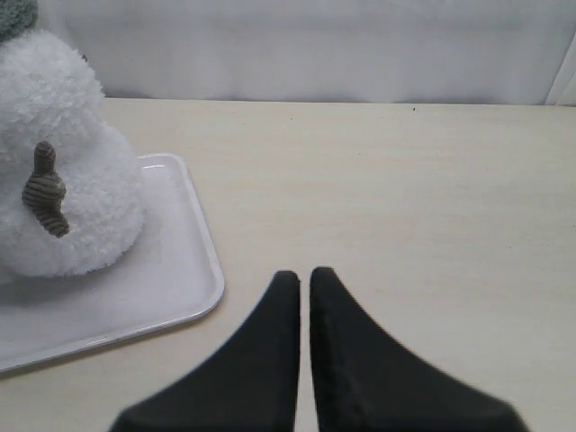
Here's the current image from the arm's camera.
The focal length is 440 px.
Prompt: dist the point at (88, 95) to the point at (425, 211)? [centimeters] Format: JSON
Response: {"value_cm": 32.7}

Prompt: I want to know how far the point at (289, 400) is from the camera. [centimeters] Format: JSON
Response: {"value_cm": 6.0}

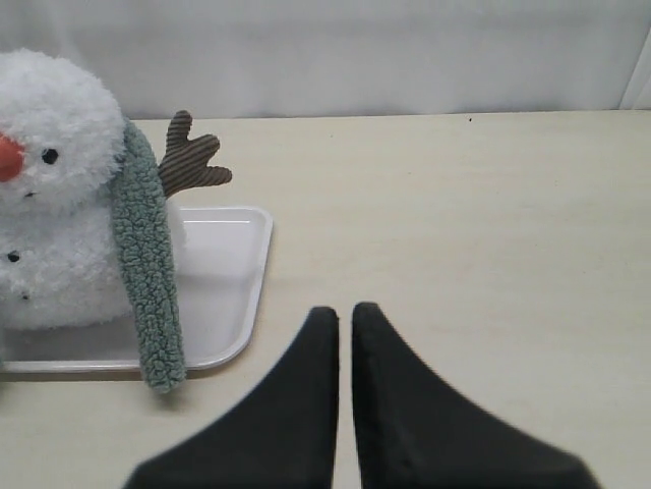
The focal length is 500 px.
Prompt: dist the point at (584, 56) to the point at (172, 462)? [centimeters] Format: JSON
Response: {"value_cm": 73.5}

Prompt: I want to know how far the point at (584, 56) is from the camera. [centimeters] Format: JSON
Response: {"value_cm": 65.4}

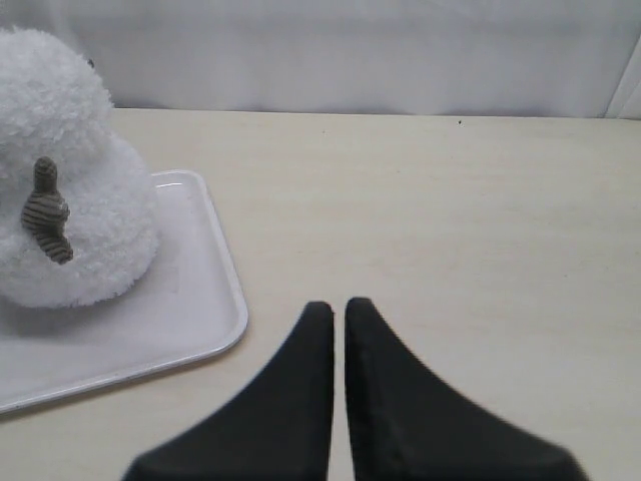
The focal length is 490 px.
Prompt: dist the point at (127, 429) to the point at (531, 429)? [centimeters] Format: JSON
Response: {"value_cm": 24.2}

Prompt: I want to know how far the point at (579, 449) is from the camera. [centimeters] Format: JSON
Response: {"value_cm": 29.0}

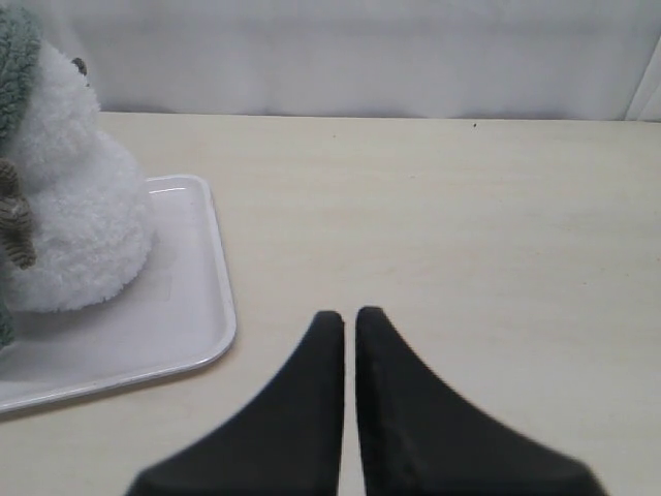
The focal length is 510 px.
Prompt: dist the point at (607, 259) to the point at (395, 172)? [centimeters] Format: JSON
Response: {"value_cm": 22.6}

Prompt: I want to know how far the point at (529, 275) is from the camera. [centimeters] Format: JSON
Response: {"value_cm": 42.1}

